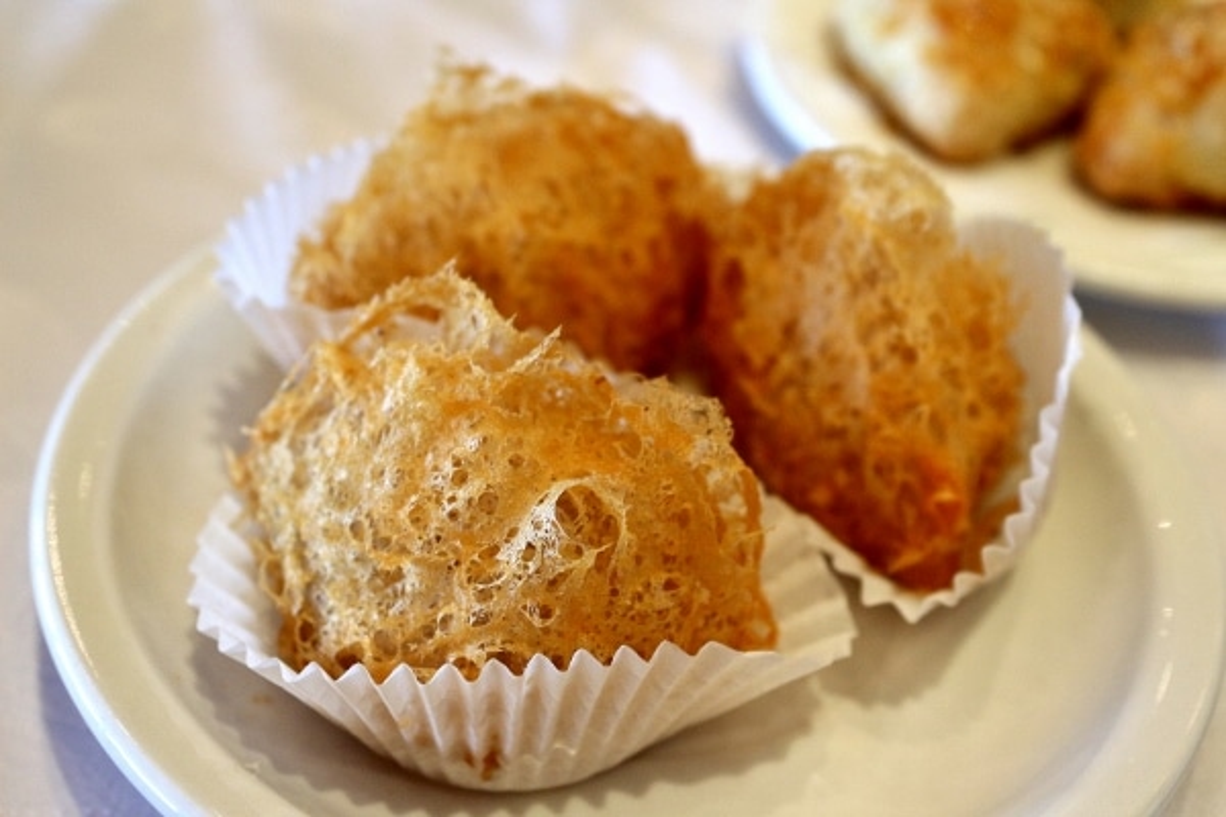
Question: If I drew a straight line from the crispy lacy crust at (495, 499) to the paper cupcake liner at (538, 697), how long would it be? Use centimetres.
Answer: 2 centimetres

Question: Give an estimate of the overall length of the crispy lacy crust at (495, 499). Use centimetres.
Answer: 6 centimetres

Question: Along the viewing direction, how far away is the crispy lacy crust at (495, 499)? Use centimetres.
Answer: 19 centimetres

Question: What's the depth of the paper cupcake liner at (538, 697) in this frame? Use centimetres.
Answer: 19 centimetres

